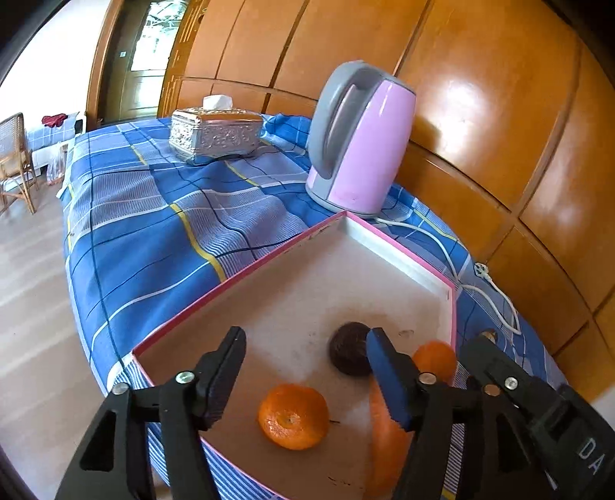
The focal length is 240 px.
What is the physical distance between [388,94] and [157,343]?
37.6 centimetres

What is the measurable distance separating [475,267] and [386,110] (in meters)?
0.383

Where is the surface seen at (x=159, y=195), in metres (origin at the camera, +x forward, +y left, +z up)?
(0.268, 0.200, 0.099)

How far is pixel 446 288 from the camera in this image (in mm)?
270

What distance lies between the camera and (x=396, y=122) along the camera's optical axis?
0.917 ft

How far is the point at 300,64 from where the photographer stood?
50.2 cm

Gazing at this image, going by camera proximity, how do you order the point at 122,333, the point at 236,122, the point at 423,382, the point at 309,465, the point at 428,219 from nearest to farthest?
the point at 423,382
the point at 309,465
the point at 122,333
the point at 236,122
the point at 428,219

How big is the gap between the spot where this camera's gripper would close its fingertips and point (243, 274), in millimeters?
68

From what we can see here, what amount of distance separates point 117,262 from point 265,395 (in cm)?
17.5

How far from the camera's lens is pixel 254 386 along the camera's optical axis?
5.45 inches

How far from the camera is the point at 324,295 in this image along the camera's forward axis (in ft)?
0.733

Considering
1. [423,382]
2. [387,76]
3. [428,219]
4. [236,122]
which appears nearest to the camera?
[423,382]

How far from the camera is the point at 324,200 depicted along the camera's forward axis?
365 millimetres

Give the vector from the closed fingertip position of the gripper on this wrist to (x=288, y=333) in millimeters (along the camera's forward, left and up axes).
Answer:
(48, 13, -16)

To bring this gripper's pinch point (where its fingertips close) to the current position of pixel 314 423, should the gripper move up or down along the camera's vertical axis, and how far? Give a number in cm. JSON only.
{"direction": "down", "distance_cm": 4.5}

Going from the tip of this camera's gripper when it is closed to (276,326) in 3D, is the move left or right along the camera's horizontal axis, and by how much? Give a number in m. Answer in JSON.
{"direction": "left", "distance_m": 0.022}

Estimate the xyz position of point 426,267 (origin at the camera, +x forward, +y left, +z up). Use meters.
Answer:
(0.281, -0.158, 0.000)

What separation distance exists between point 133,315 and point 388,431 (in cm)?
19.8

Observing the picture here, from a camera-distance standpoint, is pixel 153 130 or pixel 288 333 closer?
pixel 288 333

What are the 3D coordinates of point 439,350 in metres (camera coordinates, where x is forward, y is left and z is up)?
(0.134, -0.090, -0.056)

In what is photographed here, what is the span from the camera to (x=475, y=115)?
322 millimetres

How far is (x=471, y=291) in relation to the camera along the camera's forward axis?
1.107 feet

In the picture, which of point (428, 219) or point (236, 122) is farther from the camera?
point (428, 219)

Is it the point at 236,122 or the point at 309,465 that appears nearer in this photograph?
the point at 309,465

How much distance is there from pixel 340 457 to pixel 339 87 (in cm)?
35.9

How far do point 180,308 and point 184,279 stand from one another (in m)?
0.030

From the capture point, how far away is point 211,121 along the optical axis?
0.333 meters
